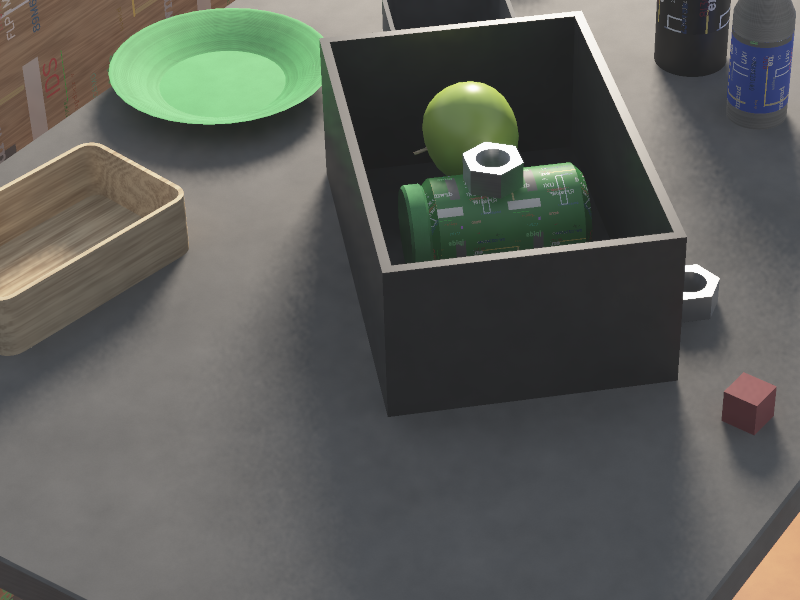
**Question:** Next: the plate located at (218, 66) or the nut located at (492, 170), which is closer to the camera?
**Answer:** the nut

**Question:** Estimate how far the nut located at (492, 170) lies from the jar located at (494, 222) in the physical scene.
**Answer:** about 0.04 metres

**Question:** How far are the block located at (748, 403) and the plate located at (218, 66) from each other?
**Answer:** about 0.61 metres

